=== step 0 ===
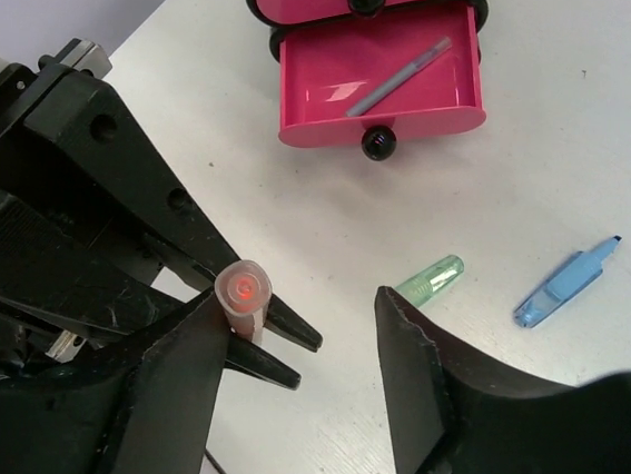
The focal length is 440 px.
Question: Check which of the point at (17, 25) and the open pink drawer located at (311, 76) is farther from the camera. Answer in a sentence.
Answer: When the point at (17, 25) and the open pink drawer located at (311, 76) are compared by camera distance, the farther is the point at (17, 25).

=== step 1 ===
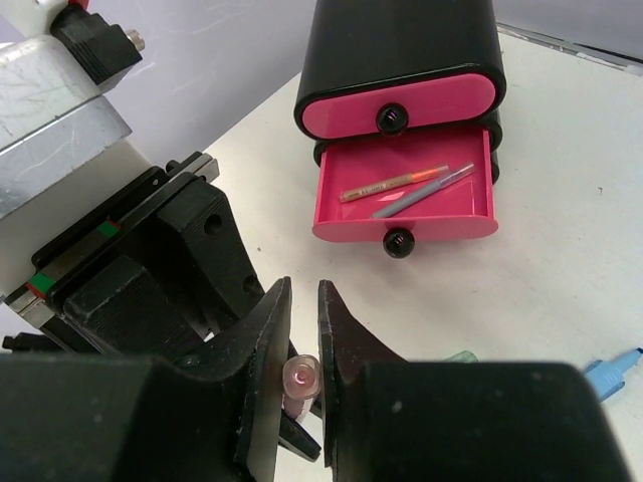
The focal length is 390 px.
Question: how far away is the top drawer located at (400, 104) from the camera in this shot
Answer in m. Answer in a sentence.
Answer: As far as I can tell, the top drawer located at (400, 104) is 0.349 meters from the camera.

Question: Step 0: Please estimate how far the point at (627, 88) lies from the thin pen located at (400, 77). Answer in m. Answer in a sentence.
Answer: From the point at (627, 88) to the thin pen located at (400, 77) it is 0.230 meters.

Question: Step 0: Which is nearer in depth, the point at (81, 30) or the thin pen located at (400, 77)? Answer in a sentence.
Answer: Depth-wise, of the point at (81, 30) and the thin pen located at (400, 77), the nearer is the thin pen located at (400, 77).

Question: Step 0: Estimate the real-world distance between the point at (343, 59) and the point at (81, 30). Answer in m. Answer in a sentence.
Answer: The straight-line distance between the point at (343, 59) and the point at (81, 30) is 0.424 meters.

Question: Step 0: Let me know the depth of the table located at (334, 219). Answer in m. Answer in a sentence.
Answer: In camera coordinates, the table located at (334, 219) has a depth of 0.455 meters.

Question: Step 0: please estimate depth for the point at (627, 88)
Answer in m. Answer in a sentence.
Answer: In camera coordinates, the point at (627, 88) has a depth of 0.421 meters.

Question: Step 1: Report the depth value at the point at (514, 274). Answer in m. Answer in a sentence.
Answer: Measured from the camera, the point at (514, 274) is 0.400 meters away.

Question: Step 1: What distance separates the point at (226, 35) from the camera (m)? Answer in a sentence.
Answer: The point at (226, 35) is at a depth of 0.648 meters.

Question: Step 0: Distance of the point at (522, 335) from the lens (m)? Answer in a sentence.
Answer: The depth of the point at (522, 335) is 0.378 meters.

